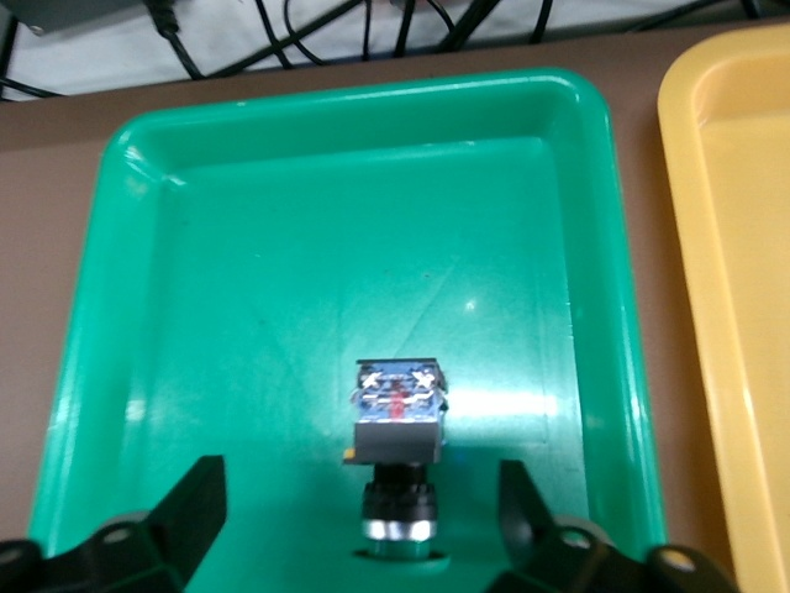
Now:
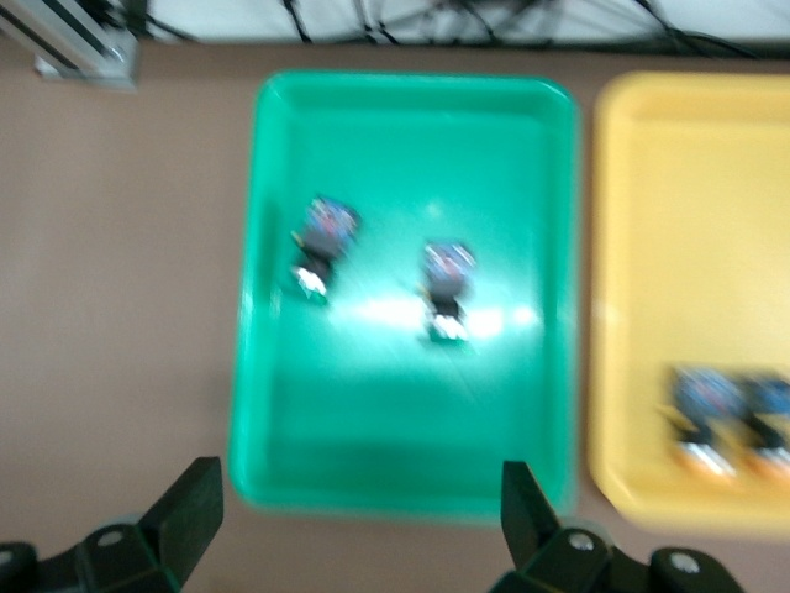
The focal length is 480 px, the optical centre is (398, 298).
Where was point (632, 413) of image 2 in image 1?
out of view
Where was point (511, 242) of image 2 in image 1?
[519, 344]
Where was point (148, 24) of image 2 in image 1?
[6, 88]
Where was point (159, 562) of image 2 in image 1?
on the gripper
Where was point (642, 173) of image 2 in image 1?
[747, 201]
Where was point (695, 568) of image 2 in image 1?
on the gripper
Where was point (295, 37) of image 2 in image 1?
[184, 77]
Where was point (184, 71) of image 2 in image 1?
[37, 137]
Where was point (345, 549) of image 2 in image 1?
out of view
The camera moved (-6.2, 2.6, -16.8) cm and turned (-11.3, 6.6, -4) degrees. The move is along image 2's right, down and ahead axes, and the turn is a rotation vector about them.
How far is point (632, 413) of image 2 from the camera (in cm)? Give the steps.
Match in image 1: out of view, so can't triangulate
Depth by eye ≈ 36.8 cm
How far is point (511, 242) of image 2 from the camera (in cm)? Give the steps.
Match in image 1: (519, 344)
Lens distortion: small
Without the rotation = (519, 344) rotated by (11.3, -6.6, 4) degrees = (461, 255)
Disparity in x = 461 - 511 = -50 px
Pixels from centre = 461 - 398 = 63 px
Depth = (focal length * move right - pixels from centre * move ahead) / disparity = (480 * (-6.2) - 63 * (-16.8)) / (-50) = (-2976 - (-1058.4)) / (-50) = -1917.6 / (-50) = 38.4 cm
